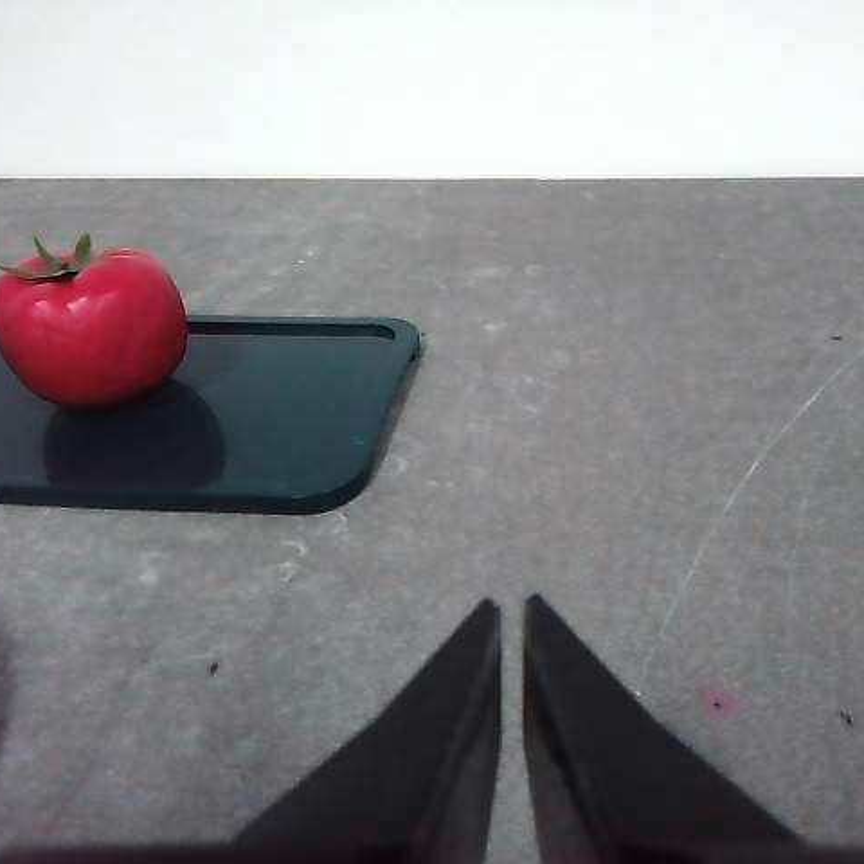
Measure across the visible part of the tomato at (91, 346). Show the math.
Physical size: about 7.6 cm
Edge pixels: (77, 247), (100, 405)
Apparent size = sqrt((100 - 77)^2 + (405 - 247)^2) = 160 px
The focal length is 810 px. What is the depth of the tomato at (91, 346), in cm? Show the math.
Depth = focal length * physical size / apparent size = 810 * 7.6 / 160 = 38.5 cm
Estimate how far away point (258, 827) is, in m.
0.069
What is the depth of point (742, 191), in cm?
64.8
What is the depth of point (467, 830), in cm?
9.0
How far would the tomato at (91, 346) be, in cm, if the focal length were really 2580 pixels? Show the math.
Depth = focal length * physical size / apparent size = 2580 * 7.6 / 160 = 122.5 cm
